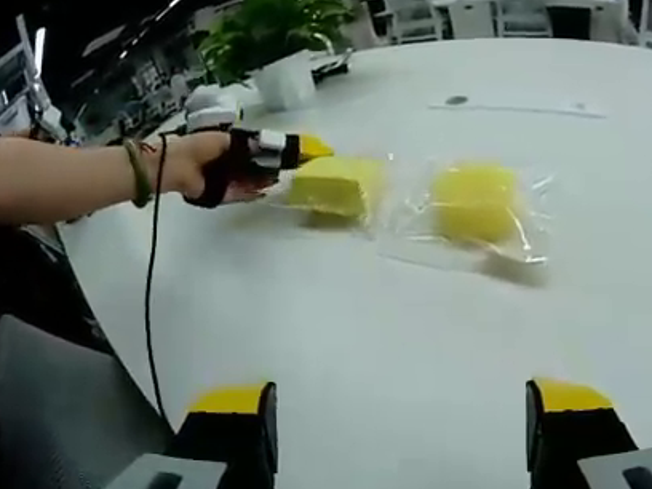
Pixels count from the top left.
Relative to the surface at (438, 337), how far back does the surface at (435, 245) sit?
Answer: 2.6 inches.
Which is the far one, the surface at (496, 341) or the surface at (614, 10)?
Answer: The surface at (614, 10).
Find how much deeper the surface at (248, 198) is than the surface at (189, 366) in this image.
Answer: 4.9 inches.
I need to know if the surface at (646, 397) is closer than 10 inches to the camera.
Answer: Yes.
